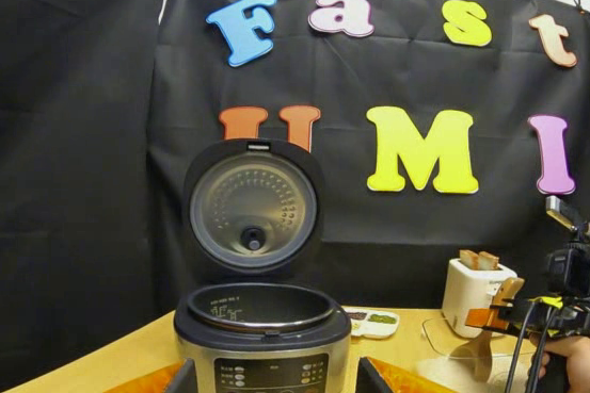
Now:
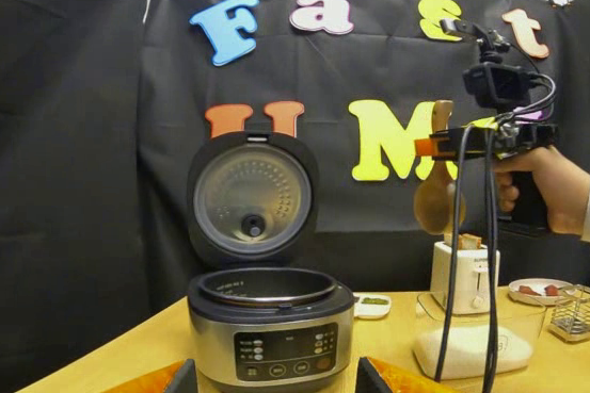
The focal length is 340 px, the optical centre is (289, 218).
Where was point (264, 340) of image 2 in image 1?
[246, 367]
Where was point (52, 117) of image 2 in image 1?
[61, 115]
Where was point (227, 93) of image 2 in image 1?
[242, 95]
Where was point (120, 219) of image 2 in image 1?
[127, 220]
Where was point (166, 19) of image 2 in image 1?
[183, 18]
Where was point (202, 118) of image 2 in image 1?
[215, 120]
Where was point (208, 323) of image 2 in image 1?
[190, 345]
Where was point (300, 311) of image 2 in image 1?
[288, 339]
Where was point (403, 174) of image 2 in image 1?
[420, 185]
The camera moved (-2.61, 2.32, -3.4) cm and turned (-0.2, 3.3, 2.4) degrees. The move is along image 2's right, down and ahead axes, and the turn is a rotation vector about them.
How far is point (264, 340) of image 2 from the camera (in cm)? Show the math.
In image 1: (246, 367)
Lens distortion: too large to triangulate
Estimated depth ≈ 35.0 cm
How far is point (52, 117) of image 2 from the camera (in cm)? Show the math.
In image 1: (61, 115)
Lens distortion: too large to triangulate
Estimated depth ≈ 77.6 cm
